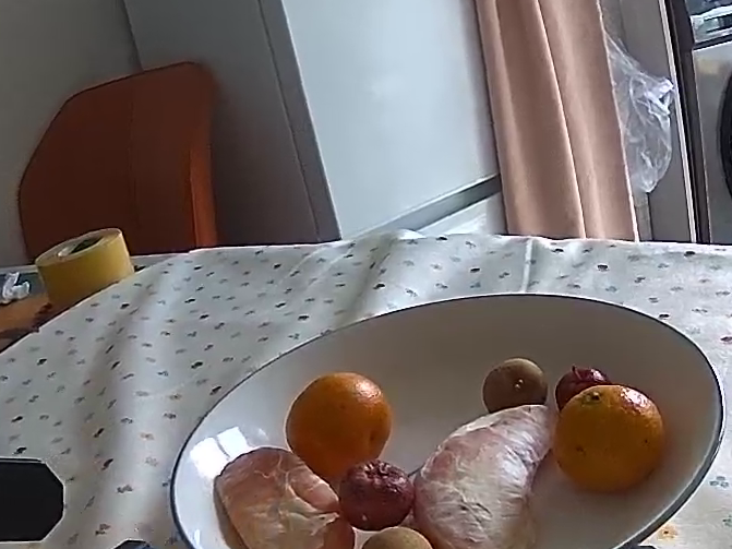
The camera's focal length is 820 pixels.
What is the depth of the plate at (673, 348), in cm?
28.7
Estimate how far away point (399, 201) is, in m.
1.206
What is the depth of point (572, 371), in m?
0.327
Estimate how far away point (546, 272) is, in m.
0.501
